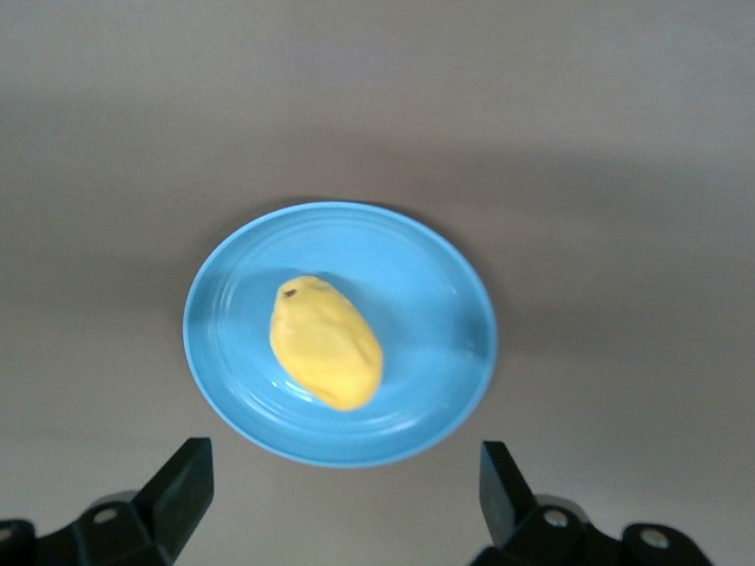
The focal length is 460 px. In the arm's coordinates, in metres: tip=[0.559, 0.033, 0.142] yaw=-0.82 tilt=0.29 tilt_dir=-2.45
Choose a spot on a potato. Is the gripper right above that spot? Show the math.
Potato: at (325, 342)
Where the gripper would land: (364, 295)
Offset right in the image ≈ -0.020 m
Offset up in the image ≈ -0.007 m
Image right, in the arm's axes = (cos(yaw), sin(yaw)) = (cos(-0.82), sin(-0.82)) = (0.682, -0.731)
Image up, in the arm's axes = (-sin(yaw), cos(yaw)) = (0.731, 0.682)
Move = offset right · image right + offset up · image up = -0.020 · (0.682, -0.731) + (-0.007) · (0.731, 0.682) = (-0.019, 0.010) m
Goal = tip + move = (0.559, 0.033) + (-0.019, 0.010) = (0.540, 0.043) m
Distance to move = √((-0.019)² + 0.010²) = 0.021 m
Lined up (within 0.02 m)? 0.021 ≥ 0.02, so no
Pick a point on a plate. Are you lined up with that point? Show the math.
Plate: at (437, 307)
Where the gripper would land: (364, 295)
Offset right in the image ≈ 0.046 m
Offset up in the image ≈ -0.007 m
Image right, in the arm's axes = (cos(yaw), sin(yaw)) = (cos(-0.82), sin(-0.82)) = (0.682, -0.731)
Image up, in the arm's axes = (-sin(yaw), cos(yaw)) = (0.731, 0.682)
Move = offset right · image right + offset up · image up = 0.046 · (0.682, -0.731) + (-0.007) · (0.731, 0.682) = (0.026, -0.038) m
Goal = tip + move = (0.559, 0.033) + (0.026, -0.038) = (0.585, -0.005) m
Distance to move = √(0.026² + (-0.038)²) = 0.046 m
Lined up (within 0.02 m)? 0.046 ≥ 0.02, so no
